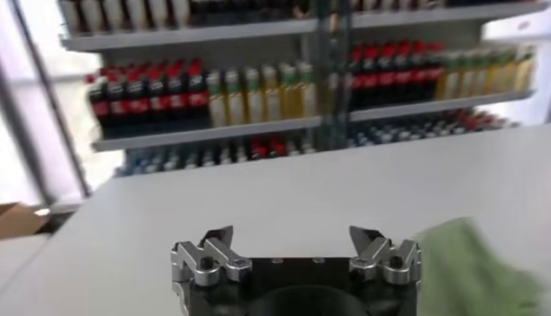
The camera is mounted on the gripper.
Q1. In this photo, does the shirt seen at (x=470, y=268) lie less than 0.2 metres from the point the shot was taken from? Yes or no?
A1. no

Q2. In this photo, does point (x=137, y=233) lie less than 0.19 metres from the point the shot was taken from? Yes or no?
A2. no

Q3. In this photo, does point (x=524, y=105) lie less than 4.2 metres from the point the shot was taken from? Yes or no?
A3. yes

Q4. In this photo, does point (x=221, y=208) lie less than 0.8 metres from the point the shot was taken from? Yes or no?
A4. yes

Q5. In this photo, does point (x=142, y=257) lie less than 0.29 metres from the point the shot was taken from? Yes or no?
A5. no

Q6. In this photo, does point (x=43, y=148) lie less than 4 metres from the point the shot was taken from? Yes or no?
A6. yes

